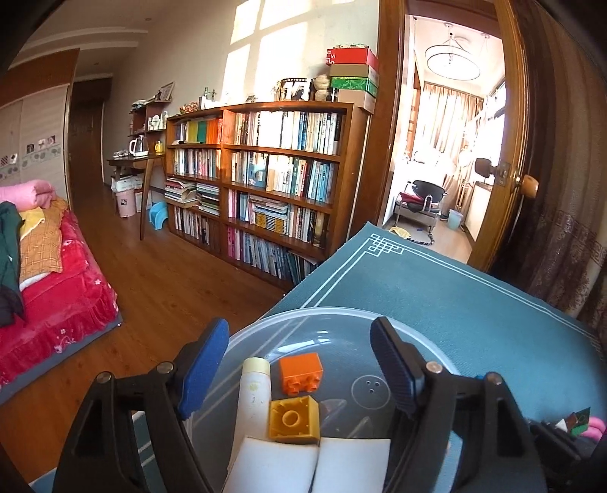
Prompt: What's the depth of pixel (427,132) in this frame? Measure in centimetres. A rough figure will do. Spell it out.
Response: three hundred thirty centimetres

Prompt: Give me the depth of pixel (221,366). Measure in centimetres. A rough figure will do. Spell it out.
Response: sixteen centimetres

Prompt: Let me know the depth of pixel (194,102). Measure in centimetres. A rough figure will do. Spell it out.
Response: one hundred thirty-five centimetres

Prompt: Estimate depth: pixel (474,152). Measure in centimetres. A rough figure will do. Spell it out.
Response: two hundred eighty-five centimetres

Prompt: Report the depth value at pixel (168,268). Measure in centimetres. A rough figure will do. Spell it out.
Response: one hundred forty-eight centimetres

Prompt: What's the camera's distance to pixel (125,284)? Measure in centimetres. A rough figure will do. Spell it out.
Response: one hundred twenty-five centimetres

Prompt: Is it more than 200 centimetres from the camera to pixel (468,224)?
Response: yep

